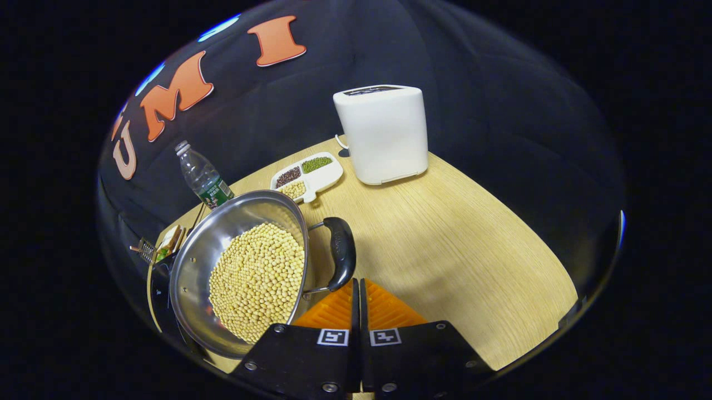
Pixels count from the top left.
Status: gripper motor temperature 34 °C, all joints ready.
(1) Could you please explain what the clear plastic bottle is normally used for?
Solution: It is normally used for holding water or another drink.
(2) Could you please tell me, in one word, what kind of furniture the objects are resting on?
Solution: Table
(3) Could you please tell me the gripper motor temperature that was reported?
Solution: The reported gripper motor temperature is 34 °C.
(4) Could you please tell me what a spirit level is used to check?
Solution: A spirit level is used to check whether a surface is perfectly horizontal or vertical.
(5) Which is nearer to us in this shot, the divided bean tray seen at (306, 175) or the wooden table seen at (456, 239)? Answer in a sentence.
Solution: Of the two, the divided bean tray seen at (306, 175) and the wooden table seen at (456, 239), the one nearest the camera is the wooden table.
(6) Camera-to-white toaster seen at (384, 133) range? Answer in a sentence.
Solution: The camera is separated from the white toaster seen at (384, 133) by 8.7 inches.
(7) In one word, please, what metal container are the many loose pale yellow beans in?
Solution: Pot
